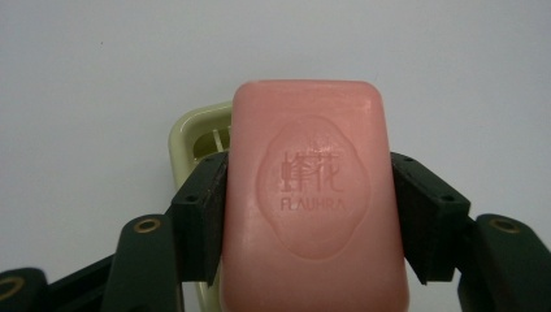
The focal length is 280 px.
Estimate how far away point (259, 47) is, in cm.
22.6
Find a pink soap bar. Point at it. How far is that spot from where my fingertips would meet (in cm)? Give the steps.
Where the fingertips would meet: at (299, 174), depth ≈ 11.4 cm
Pink soap bar: at (312, 254), depth ≈ 7.0 cm
Forward = object depth − fingertip depth = 7.0 − 11.4 = -4.4 cm
Right of the fingertips ≈ 0.0 cm
Down from the fingertips ≈ 1.7 cm
Distance = √(forward² + right² + down²) = √((-4.4)² + 0.0² + 1.7²) = 4.7 cm
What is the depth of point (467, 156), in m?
0.186
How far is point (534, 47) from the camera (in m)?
0.238
